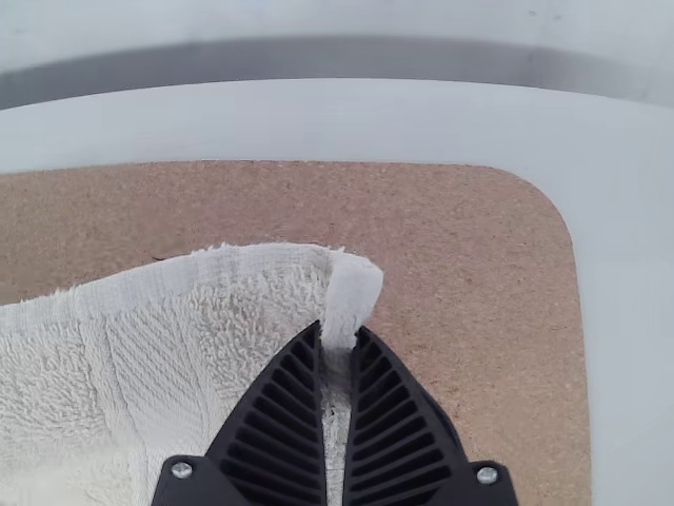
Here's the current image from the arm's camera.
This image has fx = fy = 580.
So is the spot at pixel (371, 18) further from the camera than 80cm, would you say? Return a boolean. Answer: false
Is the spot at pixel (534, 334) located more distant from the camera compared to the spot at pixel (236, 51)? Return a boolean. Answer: false
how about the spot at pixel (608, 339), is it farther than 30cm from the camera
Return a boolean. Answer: false
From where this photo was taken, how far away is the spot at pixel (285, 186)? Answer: From the viewpoint of this photo, the spot at pixel (285, 186) is 26cm away.
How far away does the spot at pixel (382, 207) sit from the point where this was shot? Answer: The spot at pixel (382, 207) has a depth from the camera of 25cm.
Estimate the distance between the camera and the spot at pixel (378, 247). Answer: The spot at pixel (378, 247) has a depth from the camera of 24cm.
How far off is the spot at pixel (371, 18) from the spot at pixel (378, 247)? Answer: Straight-line distance, the spot at pixel (378, 247) to the spot at pixel (371, 18): 40cm.
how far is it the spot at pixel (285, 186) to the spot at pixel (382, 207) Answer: In the real scene, the spot at pixel (285, 186) and the spot at pixel (382, 207) are separated by 4cm, point to point.
